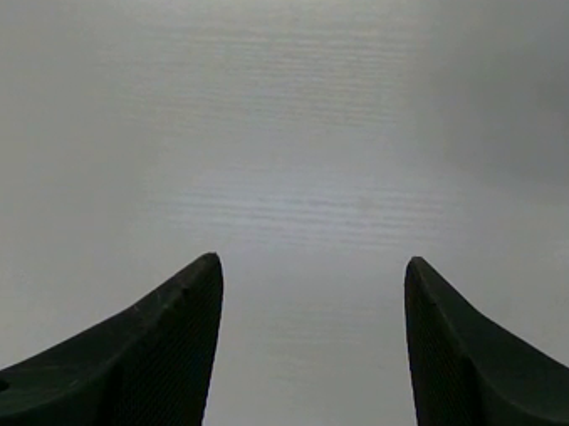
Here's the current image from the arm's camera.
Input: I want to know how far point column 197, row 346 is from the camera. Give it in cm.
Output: About 12.6 cm from the camera.
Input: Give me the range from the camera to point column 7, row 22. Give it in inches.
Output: Depth: 12.6 in.
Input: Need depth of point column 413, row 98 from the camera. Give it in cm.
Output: The depth is 28.0 cm.
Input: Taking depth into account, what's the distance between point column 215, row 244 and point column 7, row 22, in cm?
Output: 14.6 cm
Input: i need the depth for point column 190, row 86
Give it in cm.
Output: About 30.8 cm from the camera.
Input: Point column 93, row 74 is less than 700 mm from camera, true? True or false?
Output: true
